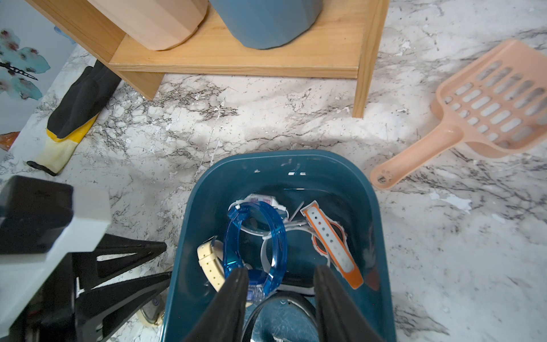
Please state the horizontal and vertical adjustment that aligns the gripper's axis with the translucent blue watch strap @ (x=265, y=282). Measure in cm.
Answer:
left by 0.9; down by 6.1
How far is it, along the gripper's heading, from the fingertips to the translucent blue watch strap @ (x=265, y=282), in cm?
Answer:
4.0
